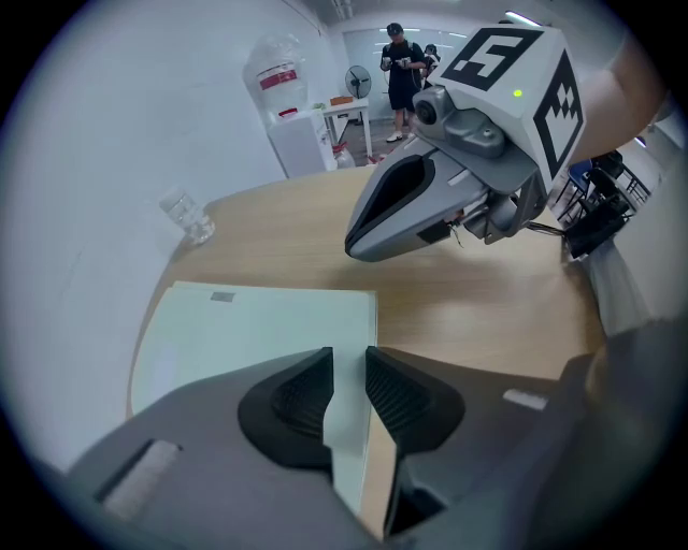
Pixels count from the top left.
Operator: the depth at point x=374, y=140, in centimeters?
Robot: 213.5 cm.
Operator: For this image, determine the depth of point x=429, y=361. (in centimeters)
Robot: 6.9 cm.
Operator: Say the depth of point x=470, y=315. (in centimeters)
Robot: 15.3 cm.
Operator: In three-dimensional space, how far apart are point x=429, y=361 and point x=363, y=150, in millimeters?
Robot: 2711 mm.
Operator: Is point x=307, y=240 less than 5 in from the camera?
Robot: No.
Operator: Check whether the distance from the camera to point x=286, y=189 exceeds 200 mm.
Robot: Yes.
